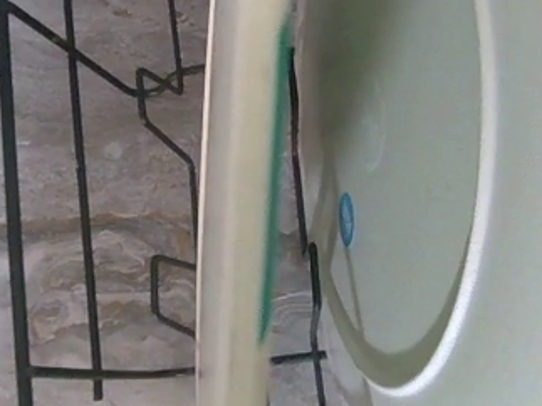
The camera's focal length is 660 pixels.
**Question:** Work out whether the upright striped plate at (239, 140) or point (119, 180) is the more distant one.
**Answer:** point (119, 180)

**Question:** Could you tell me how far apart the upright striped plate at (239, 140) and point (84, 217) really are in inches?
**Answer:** 10.0

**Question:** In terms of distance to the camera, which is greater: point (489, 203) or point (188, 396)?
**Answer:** point (188, 396)

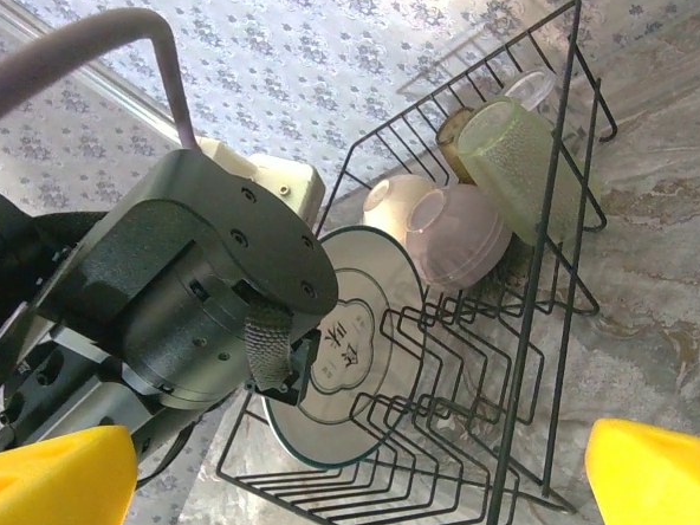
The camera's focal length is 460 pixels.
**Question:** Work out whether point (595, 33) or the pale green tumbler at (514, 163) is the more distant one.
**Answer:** point (595, 33)

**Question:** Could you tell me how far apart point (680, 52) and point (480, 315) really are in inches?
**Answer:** 12.2

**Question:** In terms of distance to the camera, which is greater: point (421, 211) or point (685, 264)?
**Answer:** point (421, 211)

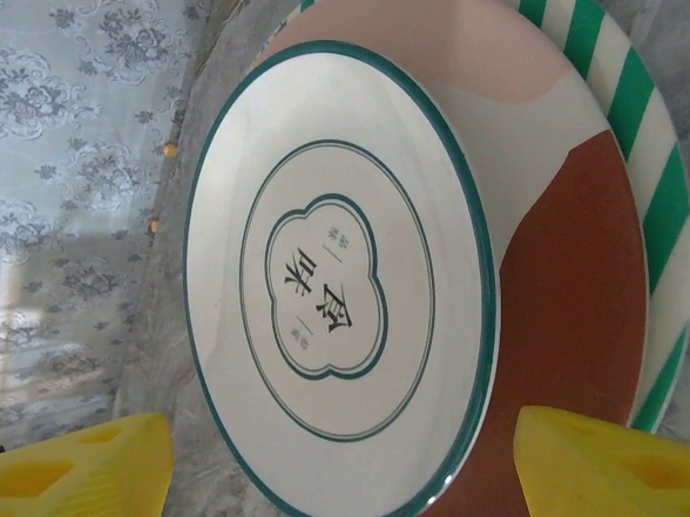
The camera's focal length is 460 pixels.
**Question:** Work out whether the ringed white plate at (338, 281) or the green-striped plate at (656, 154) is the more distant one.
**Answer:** ringed white plate

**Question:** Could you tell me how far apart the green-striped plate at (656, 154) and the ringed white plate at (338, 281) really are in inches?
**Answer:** 4.8

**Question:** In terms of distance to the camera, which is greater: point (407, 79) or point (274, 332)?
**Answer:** point (274, 332)

